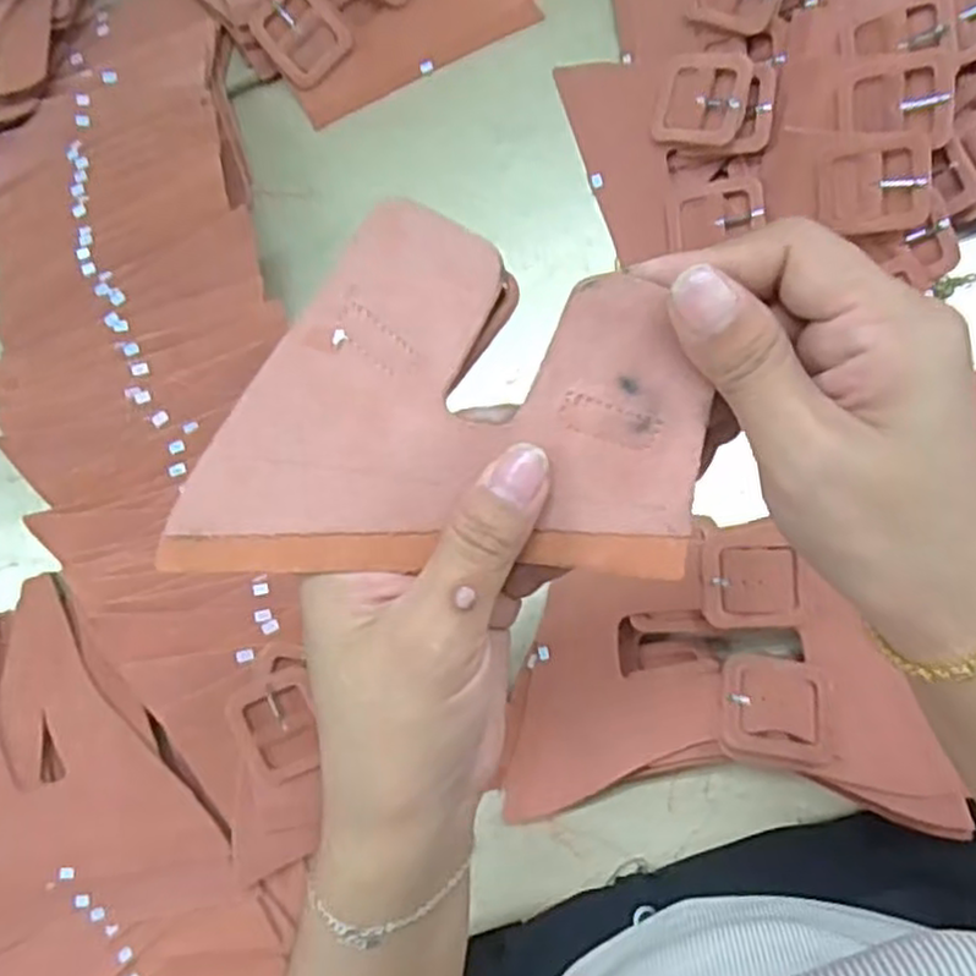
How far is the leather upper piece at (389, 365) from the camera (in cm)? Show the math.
Edge pixels: (187, 477), (699, 474)
True size: about 14.1 cm
Apparent size = sqrt((699 - 187)^2 + (477 - 474)^2) = 512 px
Focal length: about 860 px
Distance from the camera = focal length * true size / apparent size = 860 * 14.1 / 512 = 23.7 cm
